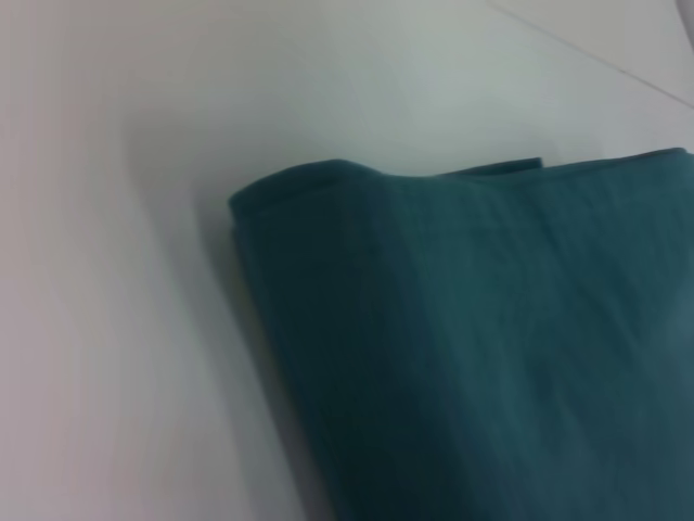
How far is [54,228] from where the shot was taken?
0.574ft

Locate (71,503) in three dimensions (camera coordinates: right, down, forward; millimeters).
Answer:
(-63, 56, 156)

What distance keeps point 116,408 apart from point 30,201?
0.191ft

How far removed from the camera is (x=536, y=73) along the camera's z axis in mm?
415

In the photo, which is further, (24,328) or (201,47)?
(201,47)

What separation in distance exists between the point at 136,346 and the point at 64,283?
2.5cm

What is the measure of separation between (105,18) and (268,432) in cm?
13.7

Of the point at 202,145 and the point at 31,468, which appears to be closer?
the point at 31,468

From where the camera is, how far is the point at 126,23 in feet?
0.697

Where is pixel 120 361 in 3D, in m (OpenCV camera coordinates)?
(-0.058, 0.026, 0.175)

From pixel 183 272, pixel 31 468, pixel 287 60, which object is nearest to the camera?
pixel 31 468

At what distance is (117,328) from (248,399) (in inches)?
1.75

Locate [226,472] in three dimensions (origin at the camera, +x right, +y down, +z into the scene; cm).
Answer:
(-3.2, 5.8, 18.5)

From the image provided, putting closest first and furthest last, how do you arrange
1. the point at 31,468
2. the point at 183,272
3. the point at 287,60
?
the point at 31,468
the point at 183,272
the point at 287,60

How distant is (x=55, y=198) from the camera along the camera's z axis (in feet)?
0.583

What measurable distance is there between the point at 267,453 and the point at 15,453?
0.069m

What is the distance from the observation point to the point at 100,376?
0.171m

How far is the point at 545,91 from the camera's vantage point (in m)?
0.415

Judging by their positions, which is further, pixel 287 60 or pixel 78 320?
pixel 287 60

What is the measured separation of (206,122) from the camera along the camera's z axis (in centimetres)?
22.1

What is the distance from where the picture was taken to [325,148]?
0.846ft

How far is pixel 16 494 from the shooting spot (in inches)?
5.87

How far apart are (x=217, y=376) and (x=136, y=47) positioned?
10.7cm
